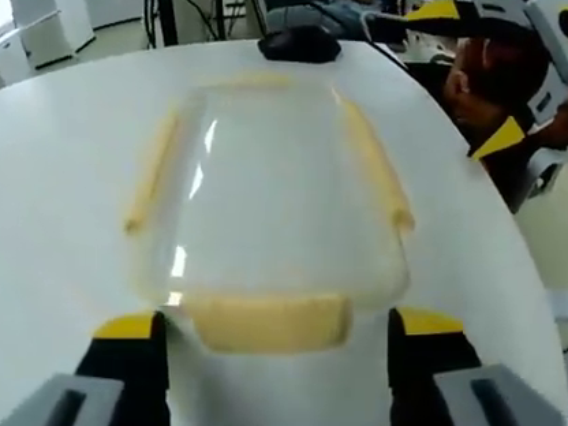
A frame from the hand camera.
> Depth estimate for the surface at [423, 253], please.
149 millimeters
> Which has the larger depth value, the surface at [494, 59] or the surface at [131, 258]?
The surface at [494, 59]
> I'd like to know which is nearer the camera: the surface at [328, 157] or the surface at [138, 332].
The surface at [138, 332]
